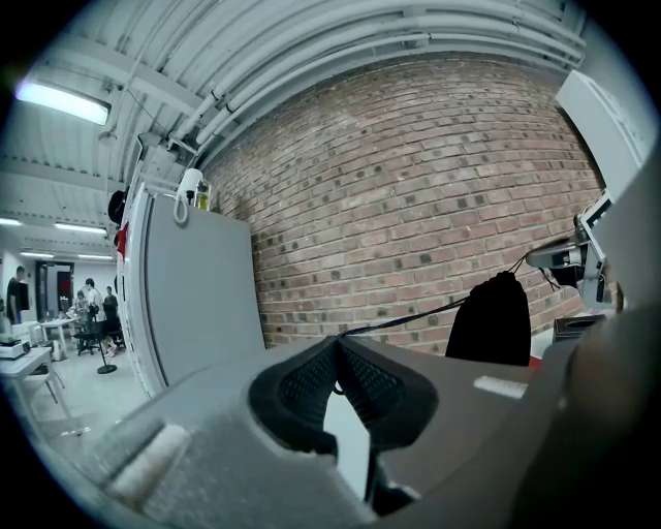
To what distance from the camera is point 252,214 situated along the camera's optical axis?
0.873 metres

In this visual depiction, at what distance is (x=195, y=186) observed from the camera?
2.048ft

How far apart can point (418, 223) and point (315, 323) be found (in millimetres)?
609

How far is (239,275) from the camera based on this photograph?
2.175 feet

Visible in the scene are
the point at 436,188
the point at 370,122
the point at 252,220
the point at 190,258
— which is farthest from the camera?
the point at 252,220

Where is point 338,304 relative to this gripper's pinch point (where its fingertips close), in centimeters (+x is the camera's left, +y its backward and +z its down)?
(-1.6, -53.9, 12.8)

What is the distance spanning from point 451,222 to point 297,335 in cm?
83.2

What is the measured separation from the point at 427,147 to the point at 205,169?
1987mm

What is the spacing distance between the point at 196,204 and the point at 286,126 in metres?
0.752

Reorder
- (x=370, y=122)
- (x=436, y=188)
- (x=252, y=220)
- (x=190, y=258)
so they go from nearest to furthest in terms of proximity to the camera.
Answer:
1. (x=190, y=258)
2. (x=436, y=188)
3. (x=370, y=122)
4. (x=252, y=220)

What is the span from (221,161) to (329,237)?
136.7cm

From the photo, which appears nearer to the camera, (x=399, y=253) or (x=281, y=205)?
(x=399, y=253)

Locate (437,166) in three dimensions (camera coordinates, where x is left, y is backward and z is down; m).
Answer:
(-0.423, -0.502, -0.384)

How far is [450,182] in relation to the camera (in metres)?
0.484

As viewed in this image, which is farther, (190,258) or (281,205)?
(281,205)

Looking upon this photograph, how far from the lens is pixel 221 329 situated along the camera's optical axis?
0.522 metres

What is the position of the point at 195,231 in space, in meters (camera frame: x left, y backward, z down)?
(0.532, -0.486, -0.116)

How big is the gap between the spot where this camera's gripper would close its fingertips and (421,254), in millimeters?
536

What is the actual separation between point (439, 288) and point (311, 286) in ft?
1.727

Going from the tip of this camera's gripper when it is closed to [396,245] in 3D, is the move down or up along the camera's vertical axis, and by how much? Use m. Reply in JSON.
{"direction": "up", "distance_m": 0.116}

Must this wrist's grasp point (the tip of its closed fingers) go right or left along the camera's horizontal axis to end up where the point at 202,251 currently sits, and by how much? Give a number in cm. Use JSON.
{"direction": "left", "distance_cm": 51.7}

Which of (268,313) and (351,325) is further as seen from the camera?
(268,313)

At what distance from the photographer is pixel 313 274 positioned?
0.698 m

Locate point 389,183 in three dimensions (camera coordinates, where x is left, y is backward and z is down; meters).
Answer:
(-0.234, -0.578, -0.322)

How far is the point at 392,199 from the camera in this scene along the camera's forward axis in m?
0.573

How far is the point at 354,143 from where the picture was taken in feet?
2.088

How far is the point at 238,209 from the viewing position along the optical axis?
36.84 inches
